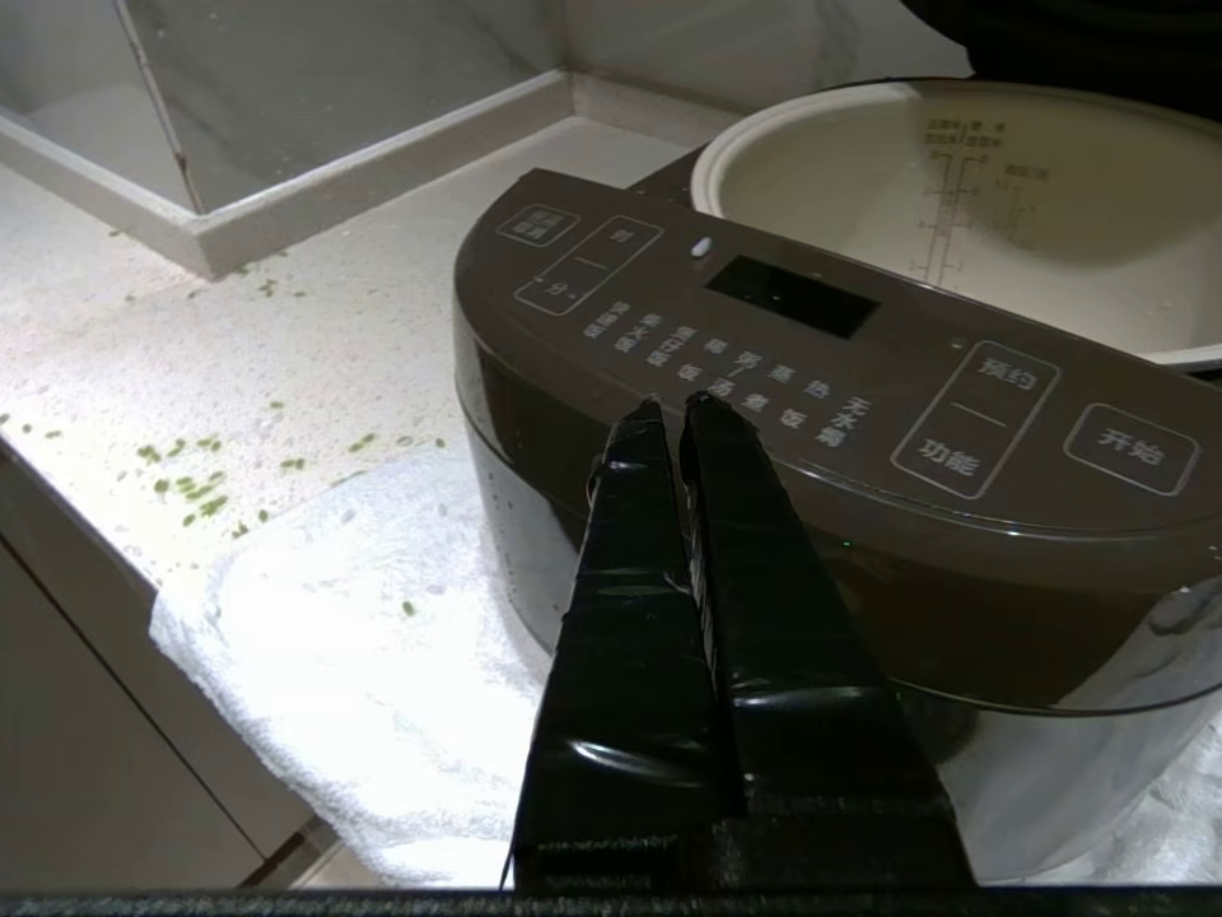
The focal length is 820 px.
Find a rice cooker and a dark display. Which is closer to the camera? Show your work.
Rice cooker: pixel (898, 510), depth ≈ 15.9 cm
Dark display: pixel (789, 296), depth ≈ 20.5 cm
Compare the depths: 15.9 < 20.5
Answer: rice cooker
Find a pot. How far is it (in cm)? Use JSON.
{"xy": [1077, 217], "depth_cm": 39.1}
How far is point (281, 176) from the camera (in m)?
0.62
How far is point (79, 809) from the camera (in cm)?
76.1
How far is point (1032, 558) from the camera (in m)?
0.15
